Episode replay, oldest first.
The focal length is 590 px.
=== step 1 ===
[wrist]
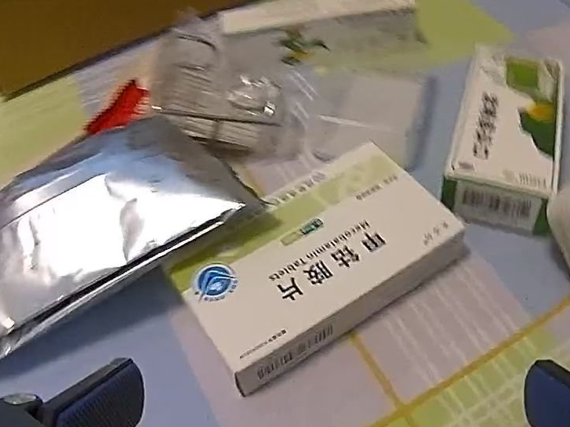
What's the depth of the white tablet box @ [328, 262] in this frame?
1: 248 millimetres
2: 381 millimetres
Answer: 1
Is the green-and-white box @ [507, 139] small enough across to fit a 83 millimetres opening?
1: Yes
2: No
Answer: 1
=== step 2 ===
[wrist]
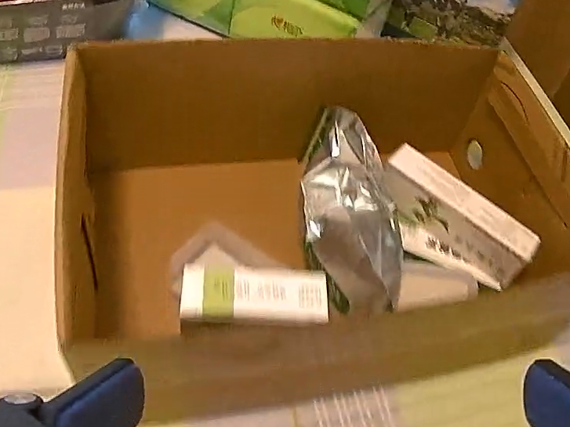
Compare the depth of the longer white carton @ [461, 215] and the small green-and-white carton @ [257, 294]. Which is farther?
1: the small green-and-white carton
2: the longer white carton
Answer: 2
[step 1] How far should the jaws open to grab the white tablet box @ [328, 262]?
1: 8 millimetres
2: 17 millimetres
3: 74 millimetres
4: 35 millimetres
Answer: 3
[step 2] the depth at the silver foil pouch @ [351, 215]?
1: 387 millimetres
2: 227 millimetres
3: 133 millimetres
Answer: 1
